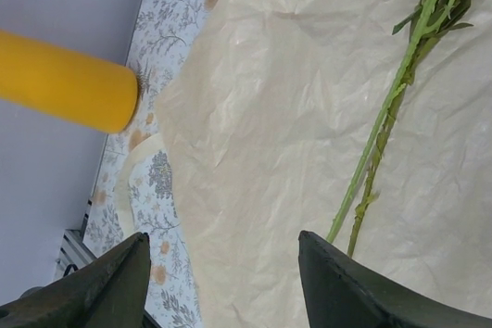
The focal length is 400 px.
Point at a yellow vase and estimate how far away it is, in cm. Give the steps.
Position in the image: (73, 86)
Endpoints: (33, 108), (52, 46)
Size in the image = √((52 − 33)² + (108 − 46)²) = 65 px
Real size ≈ 10.1 cm
Distance = focal length × real size / size in the image = 400 × 10.1 / 65 = 62.2 cm
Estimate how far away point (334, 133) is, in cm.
37.3
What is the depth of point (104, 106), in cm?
66.7
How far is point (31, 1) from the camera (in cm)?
69.6
